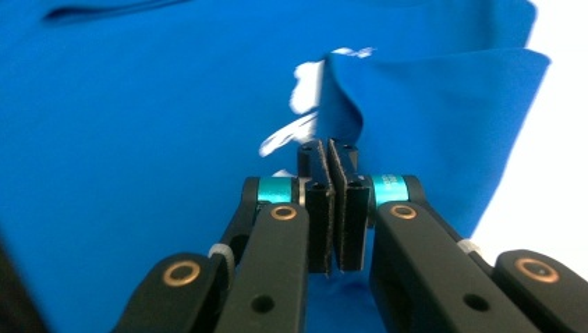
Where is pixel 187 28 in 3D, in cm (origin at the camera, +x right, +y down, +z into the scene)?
(-6.2, -8.0, 17.4)

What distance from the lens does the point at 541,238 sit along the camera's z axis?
0.397 ft

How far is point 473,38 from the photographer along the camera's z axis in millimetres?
156

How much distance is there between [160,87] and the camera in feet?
0.52

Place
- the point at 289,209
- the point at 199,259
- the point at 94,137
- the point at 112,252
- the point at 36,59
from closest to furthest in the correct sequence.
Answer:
the point at 199,259, the point at 289,209, the point at 112,252, the point at 94,137, the point at 36,59

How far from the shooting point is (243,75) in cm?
15.8

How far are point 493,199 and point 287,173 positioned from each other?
0.09m

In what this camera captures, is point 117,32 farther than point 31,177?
Yes

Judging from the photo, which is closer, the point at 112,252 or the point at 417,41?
the point at 112,252

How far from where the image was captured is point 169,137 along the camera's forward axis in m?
0.15

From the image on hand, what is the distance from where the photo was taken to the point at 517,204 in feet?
0.42

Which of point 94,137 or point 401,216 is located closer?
point 401,216

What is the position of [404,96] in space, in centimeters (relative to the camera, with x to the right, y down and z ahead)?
(5.5, -3.4, 14.9)

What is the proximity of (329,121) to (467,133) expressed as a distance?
0.06 meters

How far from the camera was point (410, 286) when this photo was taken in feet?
0.18

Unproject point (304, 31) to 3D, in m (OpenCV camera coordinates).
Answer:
(0.006, -0.076, 0.169)

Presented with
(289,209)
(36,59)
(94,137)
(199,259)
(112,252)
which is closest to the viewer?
(199,259)

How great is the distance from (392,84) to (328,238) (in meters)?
0.10

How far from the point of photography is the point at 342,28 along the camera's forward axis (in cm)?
16.9

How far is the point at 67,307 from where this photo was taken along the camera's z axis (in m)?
0.12

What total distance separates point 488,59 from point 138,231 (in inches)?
7.12

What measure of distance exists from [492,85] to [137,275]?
0.585ft

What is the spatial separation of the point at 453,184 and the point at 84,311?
0.15 m
